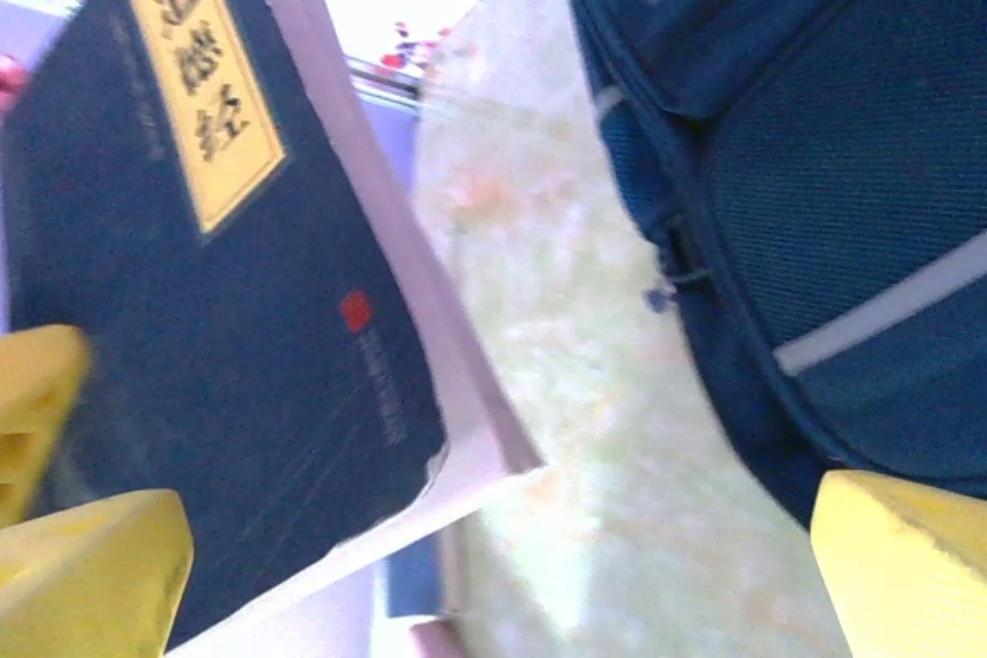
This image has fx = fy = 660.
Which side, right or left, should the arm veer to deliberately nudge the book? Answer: left
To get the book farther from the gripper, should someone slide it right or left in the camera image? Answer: left
